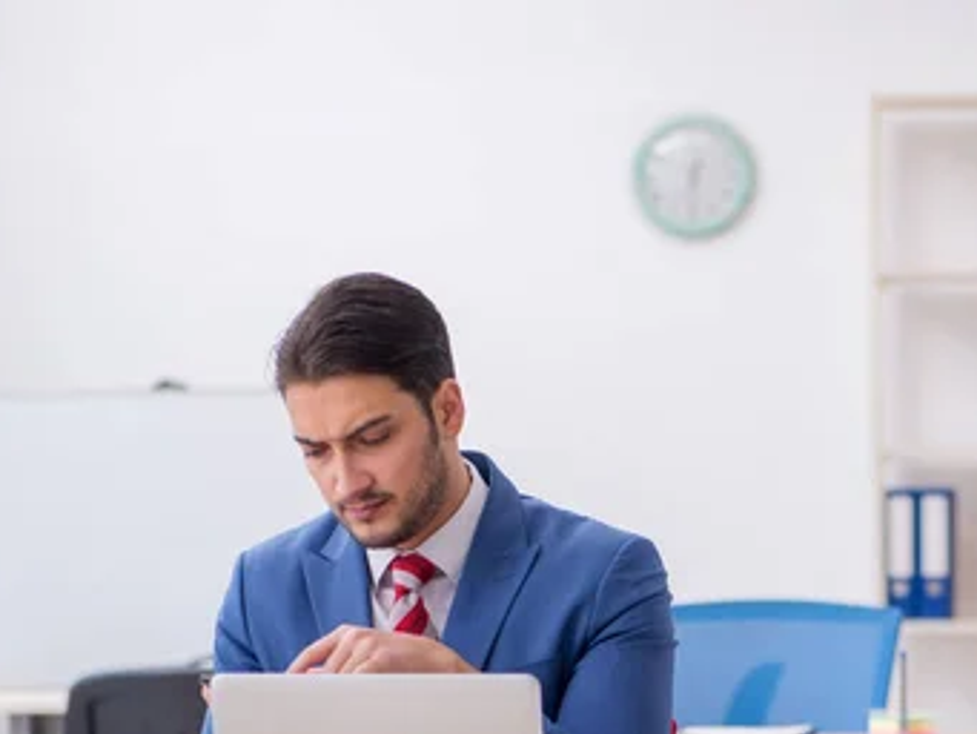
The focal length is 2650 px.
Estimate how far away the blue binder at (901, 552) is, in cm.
686.7
